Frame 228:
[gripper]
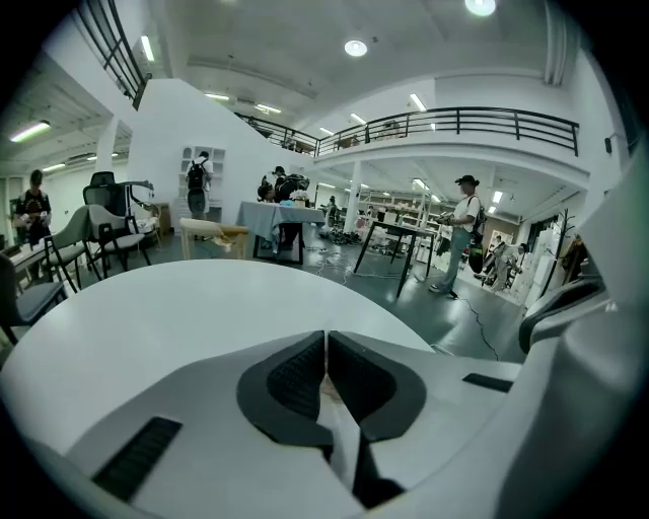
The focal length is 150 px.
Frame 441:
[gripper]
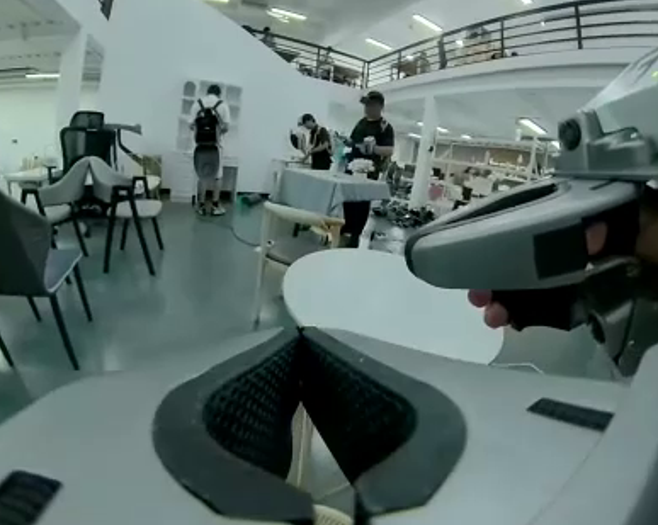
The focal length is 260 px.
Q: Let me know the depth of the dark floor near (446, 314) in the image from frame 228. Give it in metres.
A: It's roughly 1.45 m from the lens.
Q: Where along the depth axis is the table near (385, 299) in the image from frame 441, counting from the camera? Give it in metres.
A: Roughly 0.62 m.
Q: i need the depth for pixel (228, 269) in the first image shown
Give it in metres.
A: The camera is 0.25 m from pixel (228, 269) in the first image shown.
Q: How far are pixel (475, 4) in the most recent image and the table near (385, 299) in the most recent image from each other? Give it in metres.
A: My estimate is 8.70 m.
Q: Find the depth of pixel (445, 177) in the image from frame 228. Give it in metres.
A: Around 3.97 m.
